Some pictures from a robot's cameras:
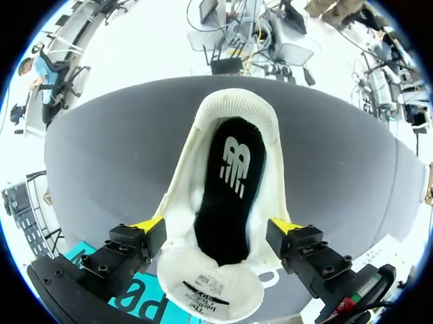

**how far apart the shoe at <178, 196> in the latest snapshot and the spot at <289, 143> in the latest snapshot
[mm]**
Approximately 155mm.

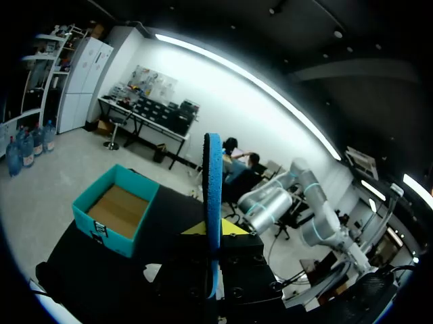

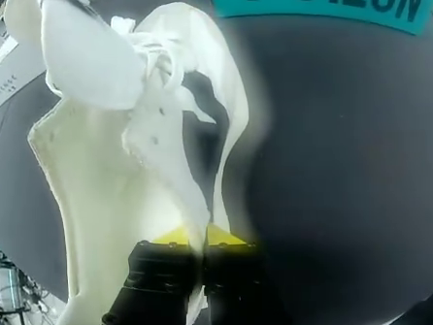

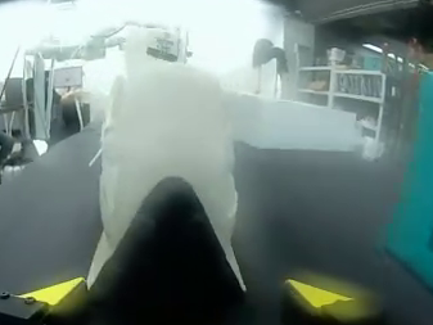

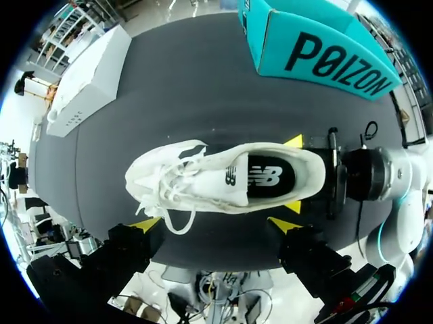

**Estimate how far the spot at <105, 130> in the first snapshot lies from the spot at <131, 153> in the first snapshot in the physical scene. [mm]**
The distance is about 82mm.

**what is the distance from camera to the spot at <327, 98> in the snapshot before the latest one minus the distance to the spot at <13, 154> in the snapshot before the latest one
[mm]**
The spot at <327, 98> in the snapshot before the latest one is 2600mm farther back.

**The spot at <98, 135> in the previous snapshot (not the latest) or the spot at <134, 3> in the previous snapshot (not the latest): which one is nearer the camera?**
That would be the spot at <98, 135> in the previous snapshot (not the latest).

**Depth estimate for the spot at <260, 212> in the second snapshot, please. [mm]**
The camera is 453mm from the spot at <260, 212> in the second snapshot.

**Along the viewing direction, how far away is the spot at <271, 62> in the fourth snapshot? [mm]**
I'd say 4800mm.

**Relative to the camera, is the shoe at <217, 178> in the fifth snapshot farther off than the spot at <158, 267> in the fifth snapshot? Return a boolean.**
false

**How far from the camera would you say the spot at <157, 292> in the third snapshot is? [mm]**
The spot at <157, 292> in the third snapshot sits about 67mm away.

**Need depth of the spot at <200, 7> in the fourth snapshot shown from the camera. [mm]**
Roughly 4163mm.

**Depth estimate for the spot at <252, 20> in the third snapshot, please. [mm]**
It's about 227mm away.

